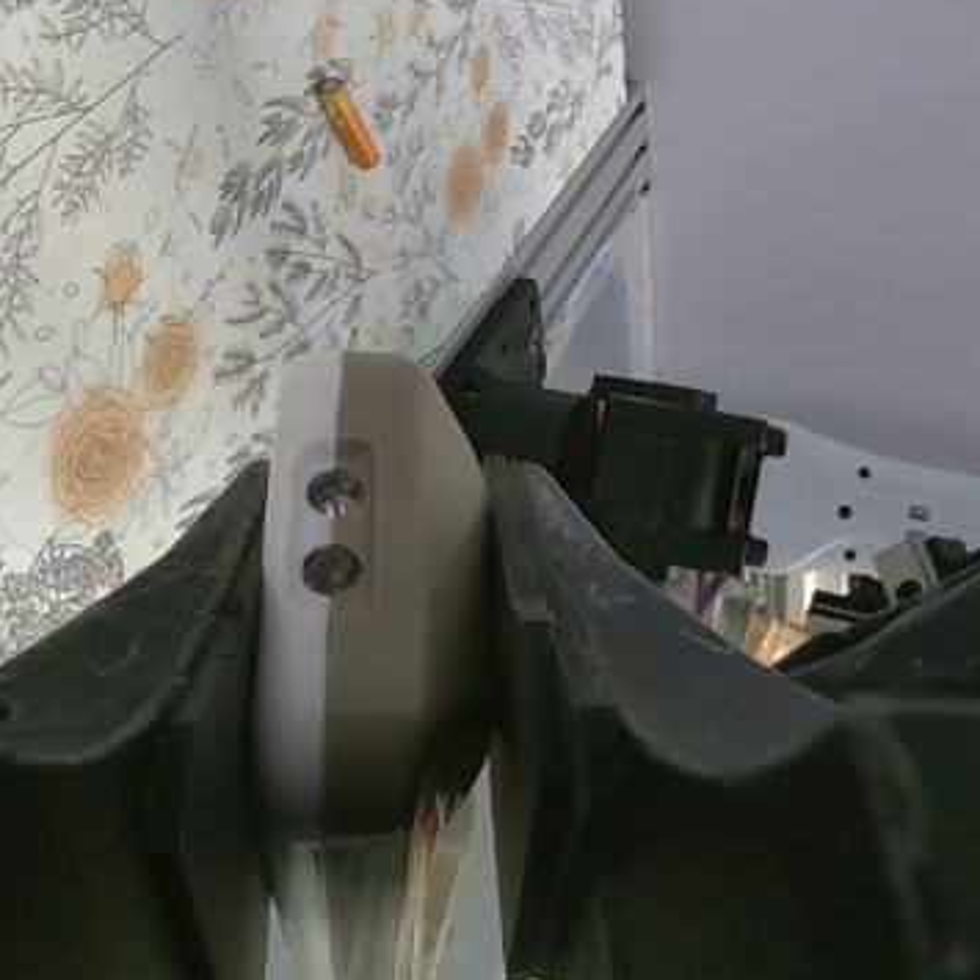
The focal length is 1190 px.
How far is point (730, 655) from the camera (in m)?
0.086
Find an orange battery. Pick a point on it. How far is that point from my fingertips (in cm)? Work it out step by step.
Where the fingertips would meet: pixel (402, 485), depth ≈ 14.9 cm
Orange battery: pixel (338, 100), depth ≈ 44.4 cm
Forward = object depth - fingertip depth = 44.4 - 14.9 = 29.5 cm
Right of the fingertips ≈ -2.8 cm
Down from the fingertips ≈ -10.6 cm
Distance = sqrt(forward^2 + right^2 + down^2) = sqrt(29.5^2 + (-2.8)^2 + (-10.6)^2) = 31.5 cm
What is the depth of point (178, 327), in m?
0.392
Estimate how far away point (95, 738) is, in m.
0.065
